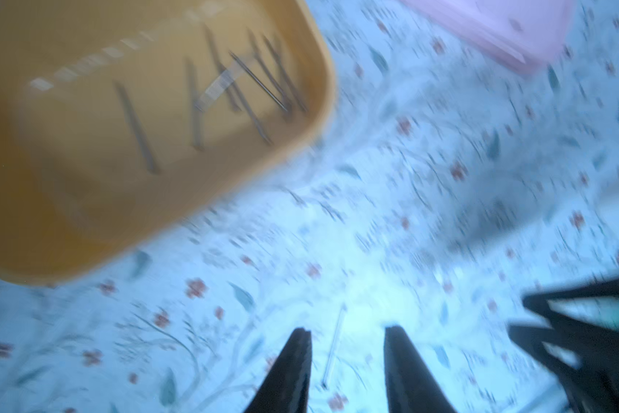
to get to the yellow plastic tub at (101, 51), which way does the gripper go and how far on each axis

19.7 cm left / 10.0 cm up / 16.6 cm forward.

Tell me the horizontal and vertical moves to align the end effector with the pink case at (513, 18).

16.3 cm right / 12.9 cm up.

What's the depth of the pink case at (513, 18) in this frame?

23.7 cm.

